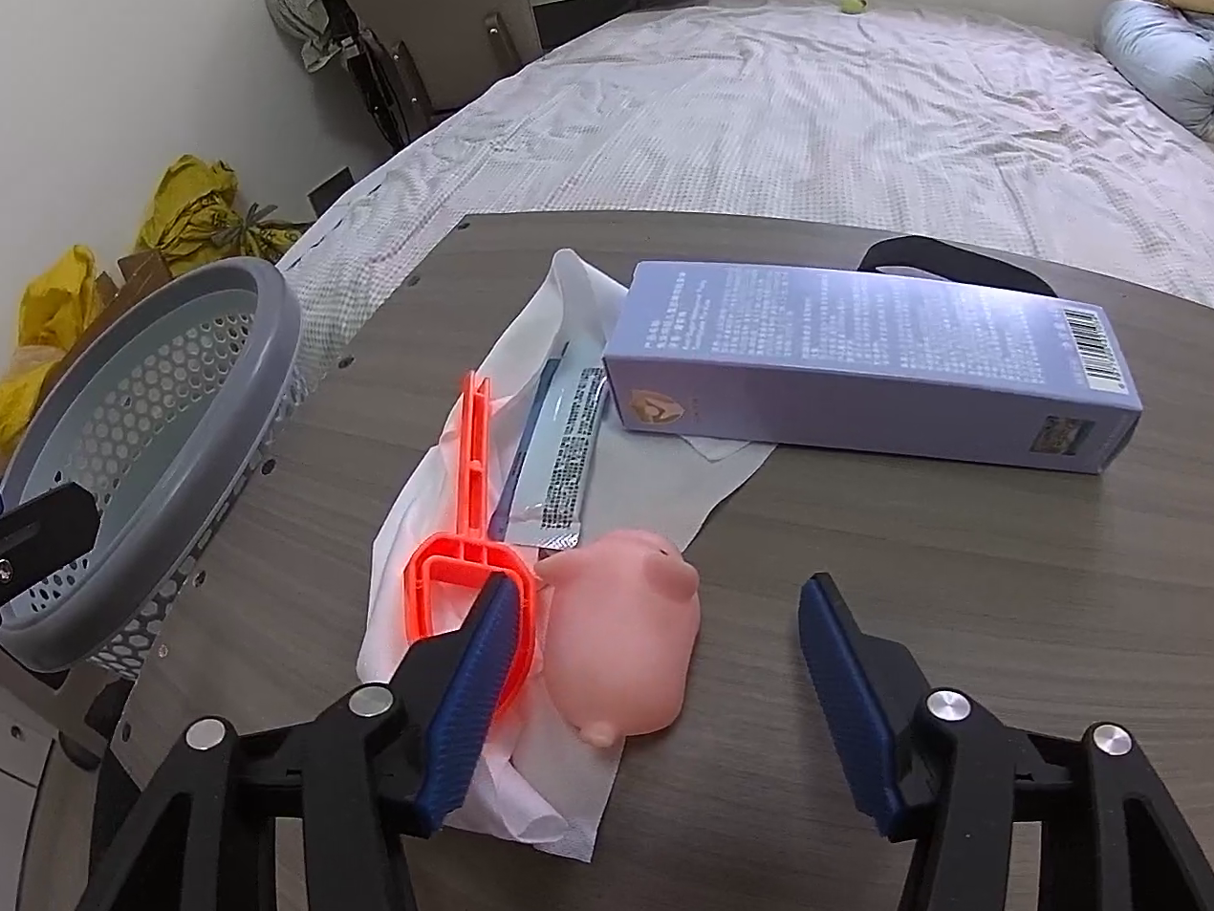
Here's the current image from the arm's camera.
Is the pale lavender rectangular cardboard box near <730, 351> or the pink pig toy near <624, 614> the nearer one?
The pink pig toy is nearer the lens.
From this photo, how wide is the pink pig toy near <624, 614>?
That'd be about 0.033 metres.
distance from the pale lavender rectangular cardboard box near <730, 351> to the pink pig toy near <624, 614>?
About 0.071 metres apart.
